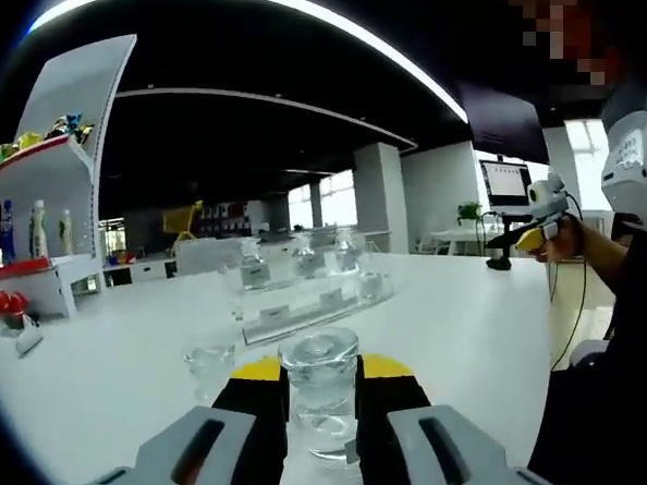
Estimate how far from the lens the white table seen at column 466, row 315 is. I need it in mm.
The white table seen at column 466, row 315 sits about 328 mm away.

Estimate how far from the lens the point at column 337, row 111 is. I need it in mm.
The point at column 337, row 111 sits about 3232 mm away.

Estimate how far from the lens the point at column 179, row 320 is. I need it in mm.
The point at column 179, row 320 sits about 403 mm away.

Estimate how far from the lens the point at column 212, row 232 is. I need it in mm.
The point at column 212, row 232 sits about 4847 mm away.

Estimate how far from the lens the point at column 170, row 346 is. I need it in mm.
The point at column 170, row 346 sits about 288 mm away.

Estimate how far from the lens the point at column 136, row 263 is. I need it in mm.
The point at column 136, row 263 sits about 1794 mm away.

